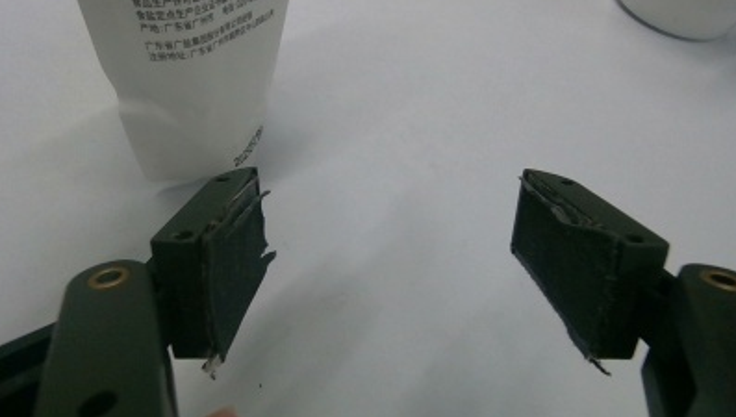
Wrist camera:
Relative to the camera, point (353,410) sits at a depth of 12 centimeters.
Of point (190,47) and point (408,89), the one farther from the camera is point (408,89).
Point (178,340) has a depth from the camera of 8 centimeters.
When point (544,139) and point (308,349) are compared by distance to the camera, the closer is point (308,349).
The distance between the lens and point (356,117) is 18 centimeters.
